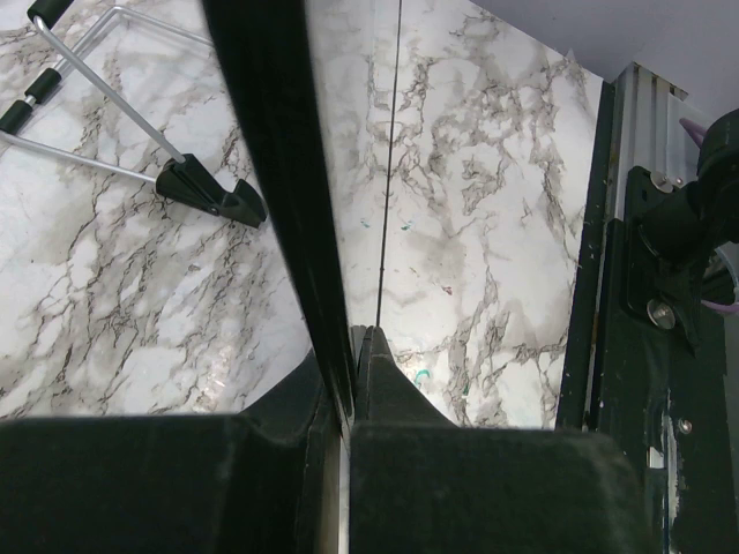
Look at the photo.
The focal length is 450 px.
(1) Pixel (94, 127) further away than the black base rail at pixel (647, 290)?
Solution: no
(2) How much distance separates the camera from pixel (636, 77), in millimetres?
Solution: 608 millimetres
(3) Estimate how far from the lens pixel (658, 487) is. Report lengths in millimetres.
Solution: 329 millimetres
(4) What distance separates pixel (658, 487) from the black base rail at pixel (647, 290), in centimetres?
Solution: 17.1 centimetres
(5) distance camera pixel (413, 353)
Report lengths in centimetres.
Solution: 31.7 centimetres
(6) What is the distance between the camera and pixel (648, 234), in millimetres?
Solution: 431 millimetres
